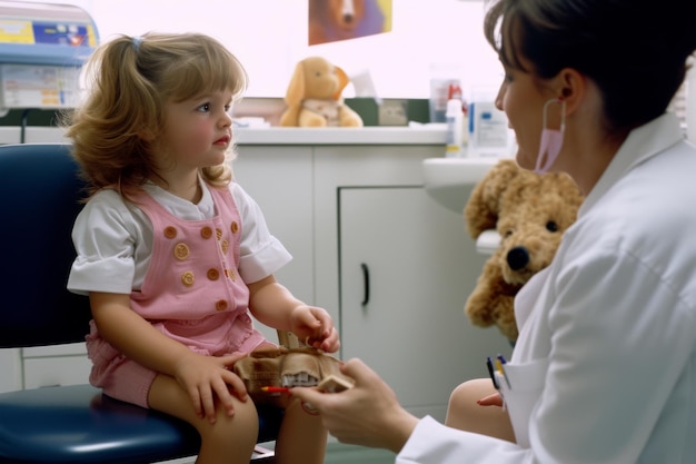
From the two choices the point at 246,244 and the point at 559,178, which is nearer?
the point at 246,244

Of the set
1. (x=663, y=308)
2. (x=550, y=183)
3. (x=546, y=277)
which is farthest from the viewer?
(x=550, y=183)

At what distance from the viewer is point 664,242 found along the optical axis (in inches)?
31.0

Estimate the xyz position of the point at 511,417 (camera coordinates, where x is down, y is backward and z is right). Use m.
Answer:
(0.20, -0.94, 0.18)

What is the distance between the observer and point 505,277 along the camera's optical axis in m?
1.92

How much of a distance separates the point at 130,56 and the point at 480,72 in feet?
5.38

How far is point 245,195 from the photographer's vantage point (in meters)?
1.48

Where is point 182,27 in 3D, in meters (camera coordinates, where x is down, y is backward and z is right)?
(-0.59, -2.49, -0.48)

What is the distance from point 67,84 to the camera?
2.23m

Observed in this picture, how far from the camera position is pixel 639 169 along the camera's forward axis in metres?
0.87

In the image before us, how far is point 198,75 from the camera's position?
4.31 feet

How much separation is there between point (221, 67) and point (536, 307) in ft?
2.16

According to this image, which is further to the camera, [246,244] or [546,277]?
[246,244]

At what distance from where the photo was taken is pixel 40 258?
1339 mm

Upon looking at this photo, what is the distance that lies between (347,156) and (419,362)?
2.01 ft

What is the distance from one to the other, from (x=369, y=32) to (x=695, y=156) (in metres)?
1.84

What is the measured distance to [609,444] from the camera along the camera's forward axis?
0.80m

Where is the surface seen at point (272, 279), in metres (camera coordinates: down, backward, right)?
(0.08, -1.47, -0.13)

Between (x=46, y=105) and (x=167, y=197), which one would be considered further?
(x=46, y=105)

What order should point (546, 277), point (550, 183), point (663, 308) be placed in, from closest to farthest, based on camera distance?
point (663, 308), point (546, 277), point (550, 183)

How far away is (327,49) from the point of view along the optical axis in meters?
2.62

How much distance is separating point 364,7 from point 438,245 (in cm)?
79

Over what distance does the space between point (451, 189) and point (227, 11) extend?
2.97ft
